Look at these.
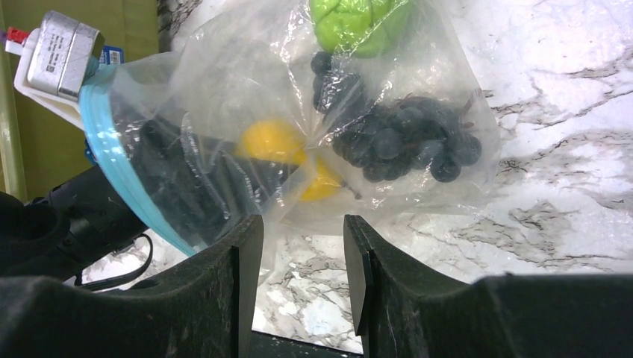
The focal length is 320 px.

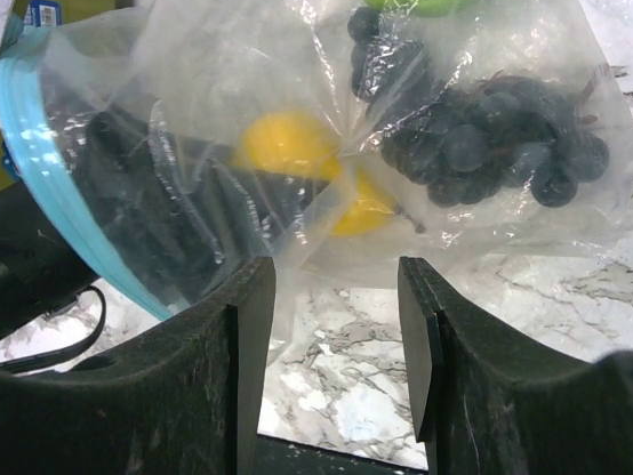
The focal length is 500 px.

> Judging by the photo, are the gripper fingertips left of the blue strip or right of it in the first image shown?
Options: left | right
right
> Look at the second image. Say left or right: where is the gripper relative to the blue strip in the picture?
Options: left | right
right
